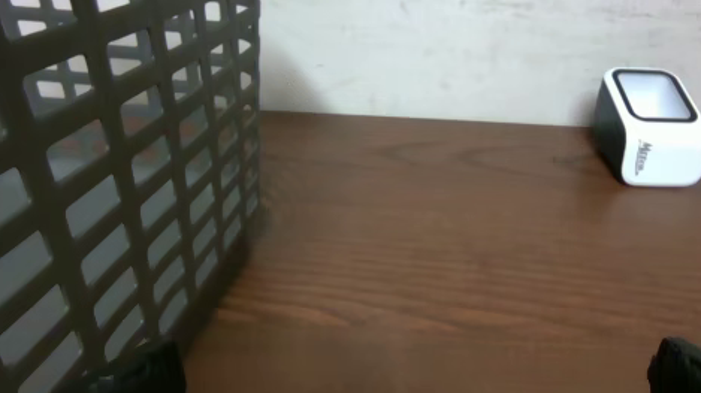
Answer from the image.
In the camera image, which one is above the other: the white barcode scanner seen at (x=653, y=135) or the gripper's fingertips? The white barcode scanner seen at (x=653, y=135)
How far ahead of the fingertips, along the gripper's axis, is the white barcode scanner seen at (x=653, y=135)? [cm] 37.1cm
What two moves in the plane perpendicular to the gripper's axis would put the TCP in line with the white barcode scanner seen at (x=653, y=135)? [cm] Right 23.0cm, down 8.0cm
